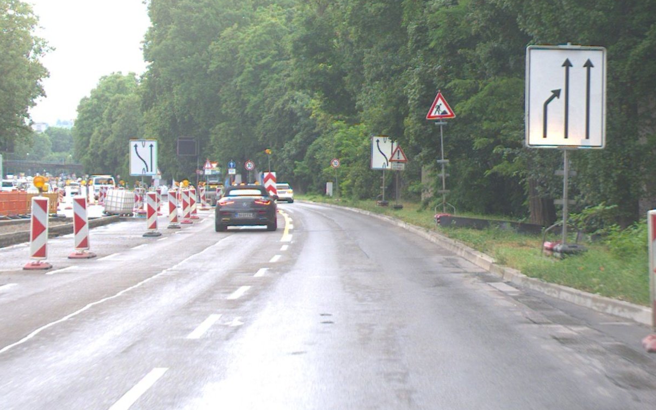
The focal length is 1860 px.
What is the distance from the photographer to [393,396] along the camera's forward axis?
42.9ft

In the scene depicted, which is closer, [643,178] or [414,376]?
[414,376]

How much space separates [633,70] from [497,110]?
620 inches

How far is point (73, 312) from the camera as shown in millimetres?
21458

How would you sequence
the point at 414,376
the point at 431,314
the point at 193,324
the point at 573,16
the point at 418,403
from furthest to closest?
the point at 573,16 > the point at 431,314 > the point at 193,324 > the point at 414,376 > the point at 418,403

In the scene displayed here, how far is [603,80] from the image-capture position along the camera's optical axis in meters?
29.5

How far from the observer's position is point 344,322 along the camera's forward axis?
19680 millimetres

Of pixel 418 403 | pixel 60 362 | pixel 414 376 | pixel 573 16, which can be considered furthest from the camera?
pixel 573 16

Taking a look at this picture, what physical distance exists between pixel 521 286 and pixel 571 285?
188 cm

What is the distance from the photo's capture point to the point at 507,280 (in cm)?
2781

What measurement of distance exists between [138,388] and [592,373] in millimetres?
3577

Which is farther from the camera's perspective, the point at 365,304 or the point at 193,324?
the point at 365,304

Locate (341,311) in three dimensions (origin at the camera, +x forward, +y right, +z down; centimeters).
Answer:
(2142, 16, 121)

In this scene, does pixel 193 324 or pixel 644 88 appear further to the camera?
pixel 644 88

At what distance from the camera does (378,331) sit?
18630 millimetres

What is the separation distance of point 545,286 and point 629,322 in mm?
6647

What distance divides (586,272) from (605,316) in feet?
13.7

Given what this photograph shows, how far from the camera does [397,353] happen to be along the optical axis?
1629 cm

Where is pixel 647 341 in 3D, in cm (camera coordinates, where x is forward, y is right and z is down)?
(1745, 301, 128)

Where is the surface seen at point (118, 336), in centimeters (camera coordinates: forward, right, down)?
(1795, -201, 126)

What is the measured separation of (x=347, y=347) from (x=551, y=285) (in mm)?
9607

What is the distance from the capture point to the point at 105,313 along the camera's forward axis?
69.5 ft

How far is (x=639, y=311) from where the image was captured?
2056cm
